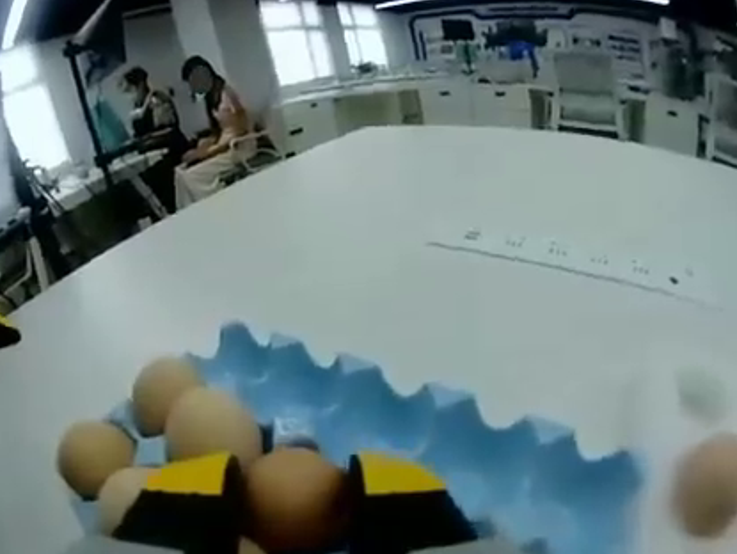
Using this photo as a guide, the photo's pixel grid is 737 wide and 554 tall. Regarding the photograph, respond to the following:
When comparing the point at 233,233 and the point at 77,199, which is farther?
the point at 77,199

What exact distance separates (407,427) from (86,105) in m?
1.813

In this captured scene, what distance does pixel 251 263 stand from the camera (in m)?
0.359

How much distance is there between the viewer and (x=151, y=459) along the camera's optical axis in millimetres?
127

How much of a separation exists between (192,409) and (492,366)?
16.1 centimetres

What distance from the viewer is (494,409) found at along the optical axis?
7.06 inches

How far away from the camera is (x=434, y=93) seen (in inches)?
90.94

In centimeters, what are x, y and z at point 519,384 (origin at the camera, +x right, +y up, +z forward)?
(8.6, -5.8, 19.1)

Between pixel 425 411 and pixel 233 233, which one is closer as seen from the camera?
pixel 425 411

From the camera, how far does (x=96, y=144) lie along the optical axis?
1269 mm

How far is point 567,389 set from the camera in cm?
18.0

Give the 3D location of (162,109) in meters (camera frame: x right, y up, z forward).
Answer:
(-1.316, 1.145, 2.019)

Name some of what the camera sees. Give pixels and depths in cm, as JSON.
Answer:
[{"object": "white table", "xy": [395, 254], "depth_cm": 33.6}, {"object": "blue egg tray", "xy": [501, 467], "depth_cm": 13.1}]

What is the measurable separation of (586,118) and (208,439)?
94.67 inches

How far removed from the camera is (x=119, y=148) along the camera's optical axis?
51.44 inches

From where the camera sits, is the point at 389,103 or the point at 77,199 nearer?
the point at 77,199

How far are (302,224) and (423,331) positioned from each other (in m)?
0.240

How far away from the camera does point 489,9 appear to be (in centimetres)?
498.6
